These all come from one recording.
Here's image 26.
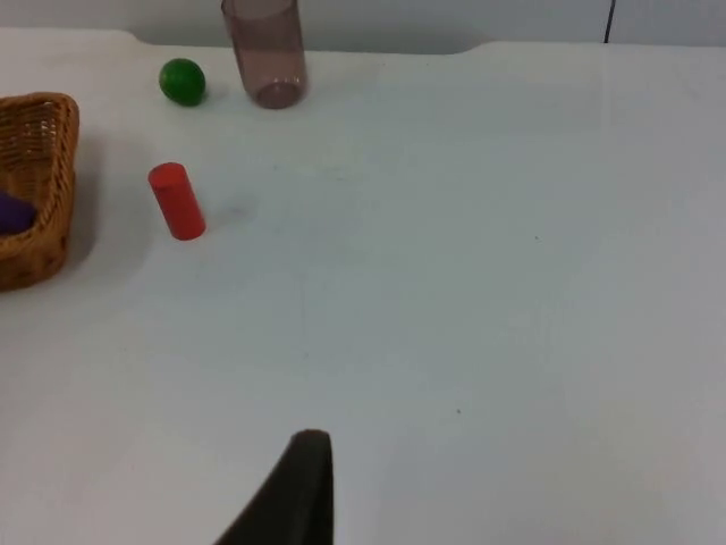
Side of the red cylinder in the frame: left.
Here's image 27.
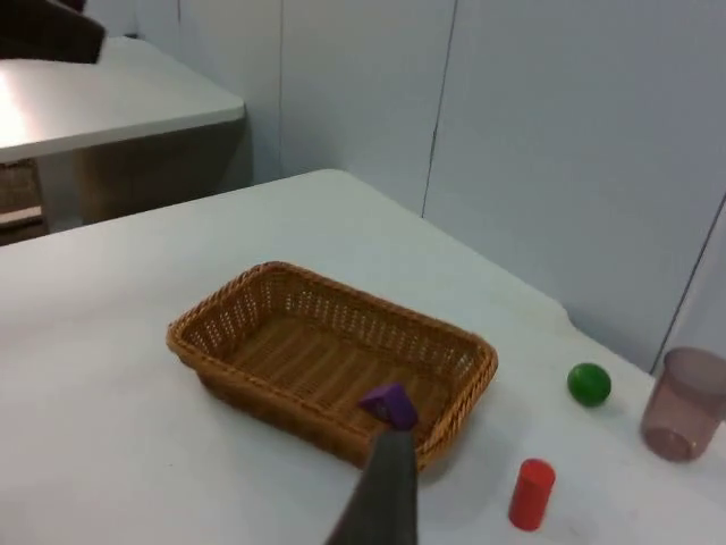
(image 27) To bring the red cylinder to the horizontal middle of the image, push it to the left.
